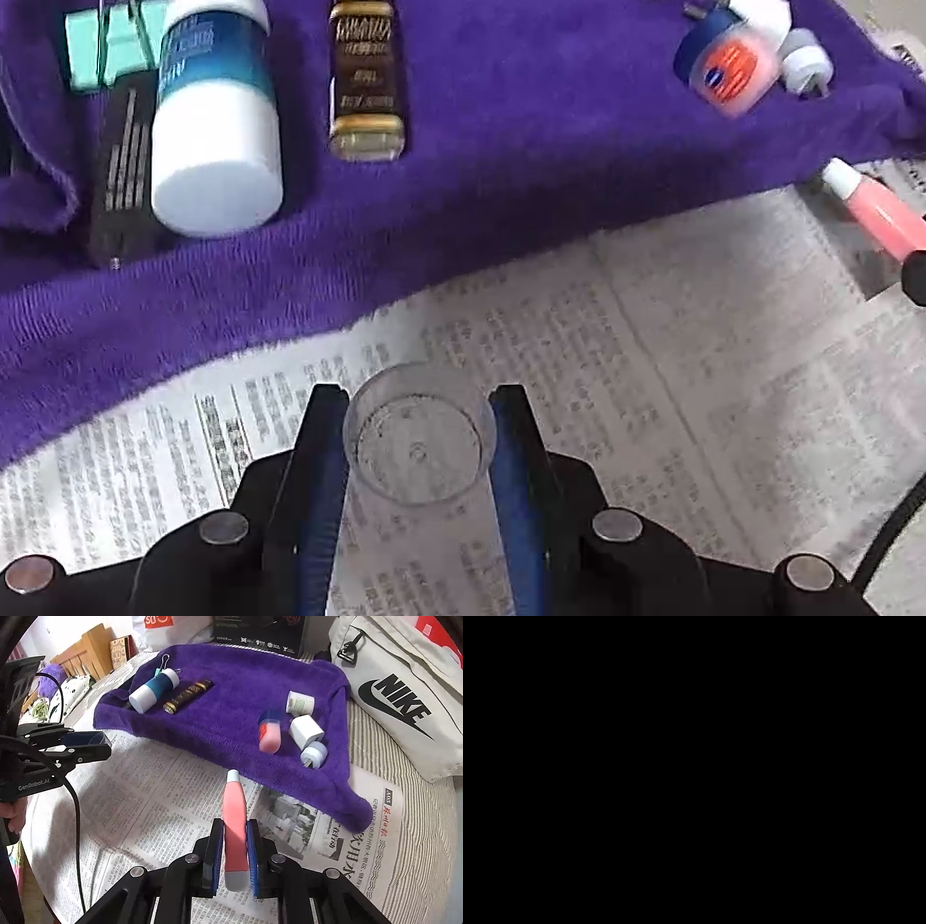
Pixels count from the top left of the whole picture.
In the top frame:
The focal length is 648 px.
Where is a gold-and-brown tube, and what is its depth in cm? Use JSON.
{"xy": [364, 73], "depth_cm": 20.4}
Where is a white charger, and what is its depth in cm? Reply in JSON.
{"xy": [755, 8], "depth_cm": 22.8}
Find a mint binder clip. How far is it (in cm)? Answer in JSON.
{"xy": [112, 26], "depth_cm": 19.7}
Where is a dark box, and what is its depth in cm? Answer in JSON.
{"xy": [124, 173], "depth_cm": 17.1}
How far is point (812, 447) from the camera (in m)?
0.163
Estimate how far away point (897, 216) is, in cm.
16.2
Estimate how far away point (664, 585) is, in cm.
6.6
